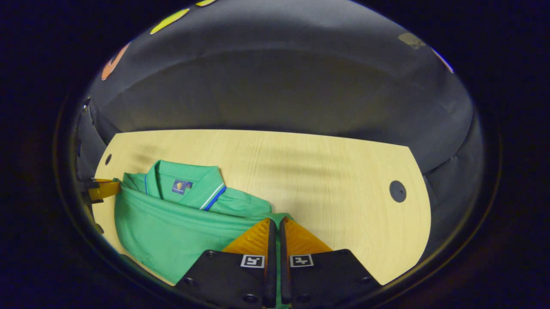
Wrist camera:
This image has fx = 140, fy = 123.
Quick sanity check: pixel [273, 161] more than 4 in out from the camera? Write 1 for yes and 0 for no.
1
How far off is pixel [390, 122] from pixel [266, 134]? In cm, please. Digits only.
27.7
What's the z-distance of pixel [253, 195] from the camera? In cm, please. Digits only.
18.7
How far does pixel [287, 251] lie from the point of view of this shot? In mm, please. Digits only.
76
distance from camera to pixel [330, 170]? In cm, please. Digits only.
21.8
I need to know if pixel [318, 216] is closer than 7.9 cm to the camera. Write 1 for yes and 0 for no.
0
